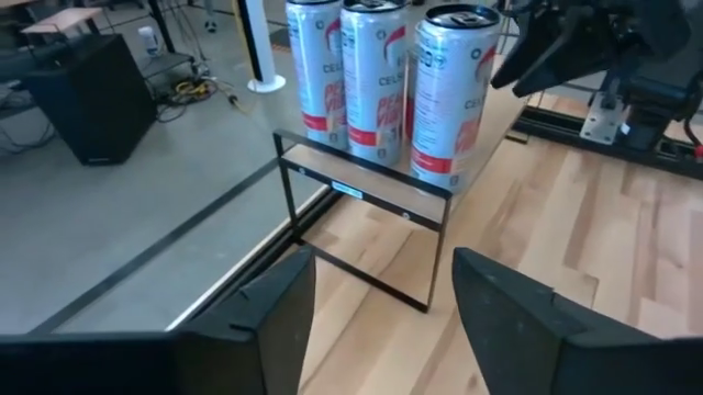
Range to the spot at pixel <137, 273>? A rough figure will do. Reply in plain English. The spot at pixel <137, 273> lies at roughly 152 cm from the camera.
Estimate the distance from the camera to the spot at pixel <416, 377>. A rough figure will do. Reply in plain English. The camera is separated from the spot at pixel <416, 377> by 36 cm.
is the spot at pixel <667, 44> more distant from the lens than the spot at pixel <514, 320>
(yes/no) Yes
Depth estimate for the spot at pixel <406, 270>, please. A rough figure will do. Reply in plain English. From the viewpoint of this photo, the spot at pixel <406, 270> is 46 cm away.
depth of the spot at pixel <510, 260>
A rough figure will do. Reply in plain English. Seen from the camera, the spot at pixel <510, 260> lies at a depth of 46 cm.
what is distance of the spot at pixel <168, 281> to the camera
A rough figure will do. Reply in plain English. The spot at pixel <168, 281> lies at roughly 148 cm from the camera.
Give the 3D distance separating the spot at pixel <406, 270> and the spot at pixel <510, 260>. A rough figure will do. Reply in plain English. Taking depth into account, the spot at pixel <406, 270> and the spot at pixel <510, 260> are 14 cm apart.
Taking depth into account, what's the distance between the spot at pixel <514, 320> and the spot at pixel <667, 44>? A rough figure will do. Reply in plain English. The direct distance between the spot at pixel <514, 320> and the spot at pixel <667, 44> works out to 29 cm.
